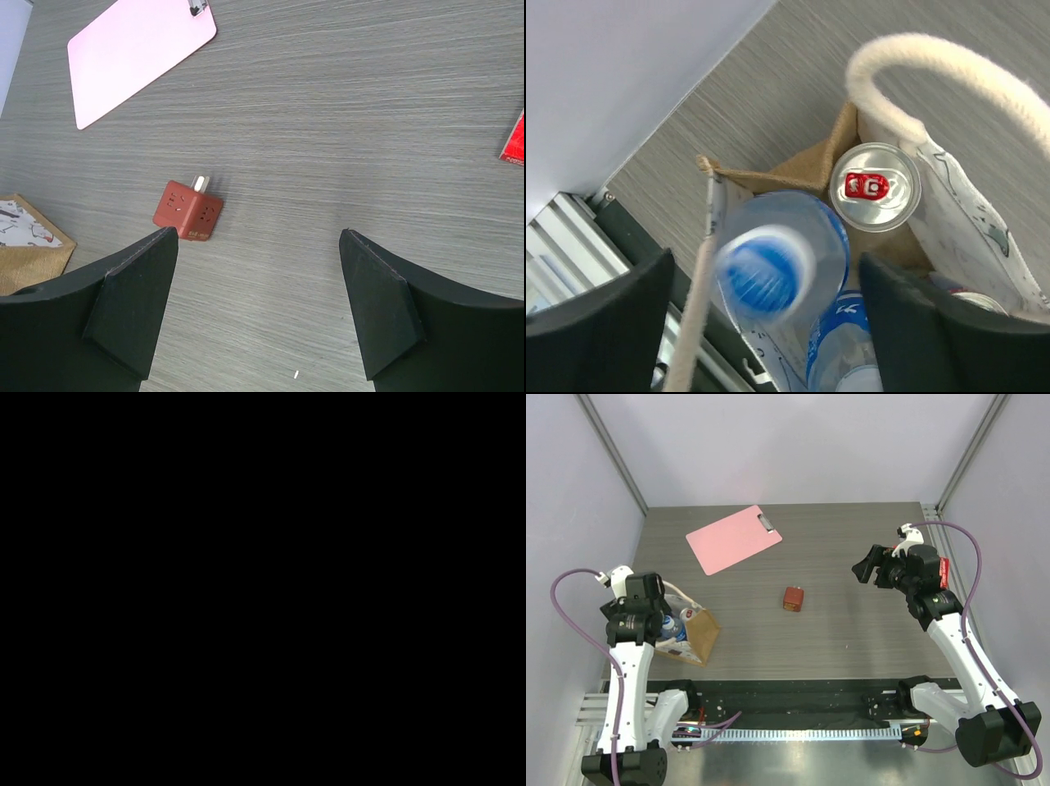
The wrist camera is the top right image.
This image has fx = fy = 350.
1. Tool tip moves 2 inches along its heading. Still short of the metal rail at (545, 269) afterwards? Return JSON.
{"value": true}
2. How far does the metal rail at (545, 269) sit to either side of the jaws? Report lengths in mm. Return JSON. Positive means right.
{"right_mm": -242}
